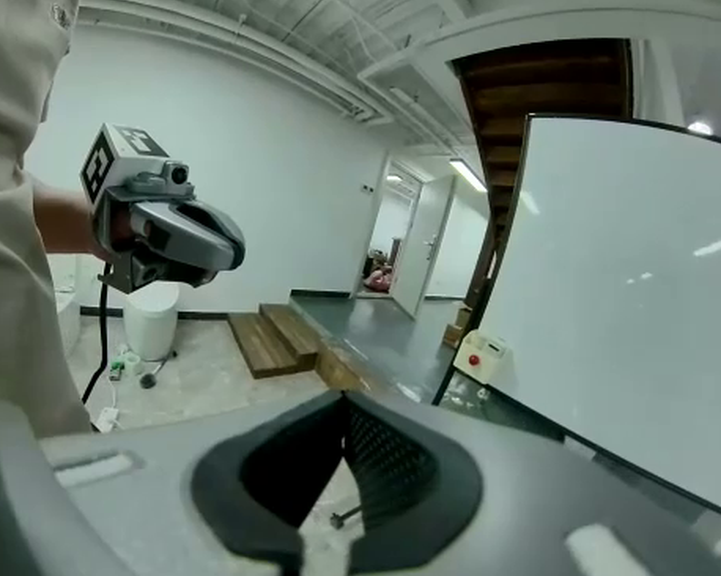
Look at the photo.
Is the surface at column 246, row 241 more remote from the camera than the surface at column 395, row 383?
yes
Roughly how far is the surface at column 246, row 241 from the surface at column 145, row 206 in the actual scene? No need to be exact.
2.2 m
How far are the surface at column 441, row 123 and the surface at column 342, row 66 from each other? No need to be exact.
1.3 m
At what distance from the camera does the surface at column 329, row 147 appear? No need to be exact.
2.4 m
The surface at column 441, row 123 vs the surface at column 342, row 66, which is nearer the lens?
the surface at column 342, row 66
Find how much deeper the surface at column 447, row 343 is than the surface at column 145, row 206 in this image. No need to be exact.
2.4 m
